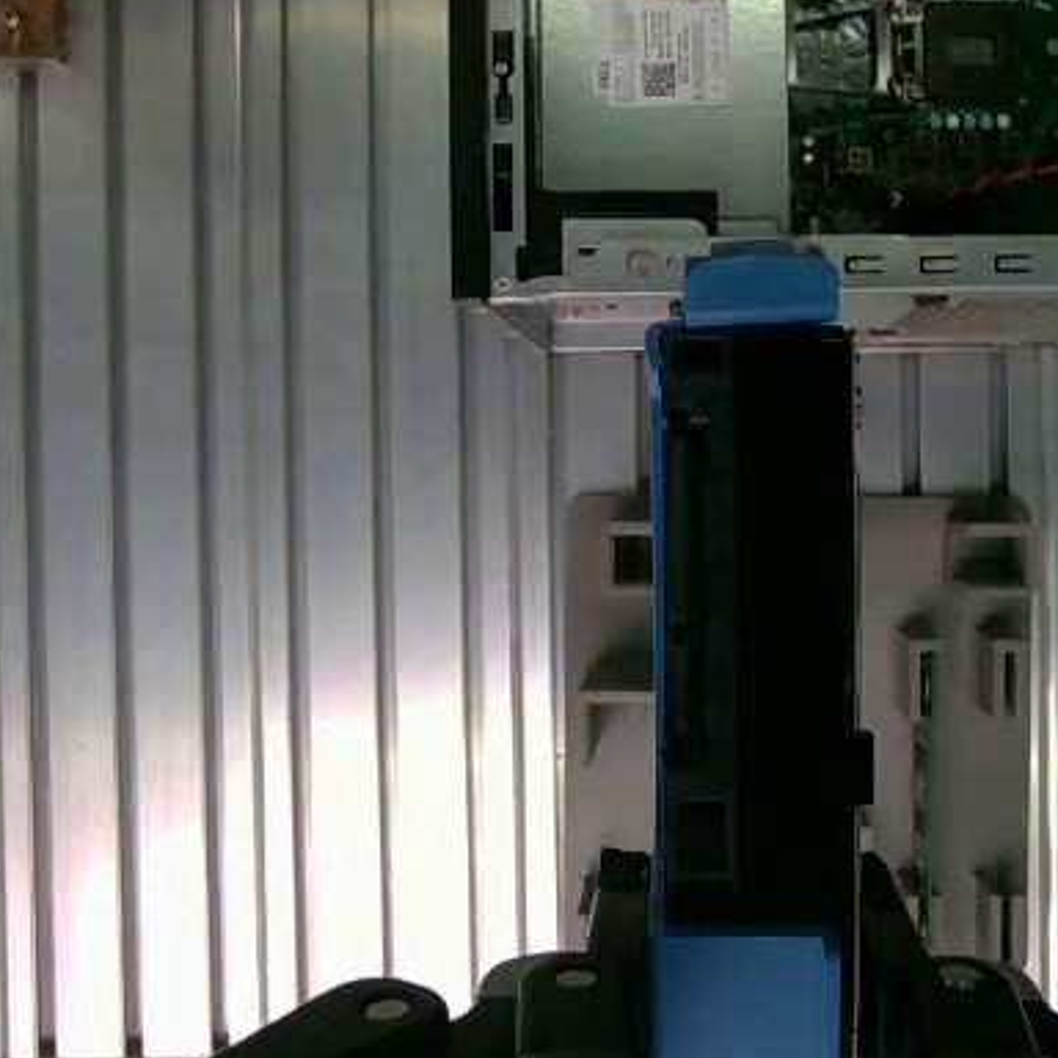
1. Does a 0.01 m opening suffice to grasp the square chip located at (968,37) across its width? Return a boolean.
false
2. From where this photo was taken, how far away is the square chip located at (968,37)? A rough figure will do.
I'd estimate 47 cm.
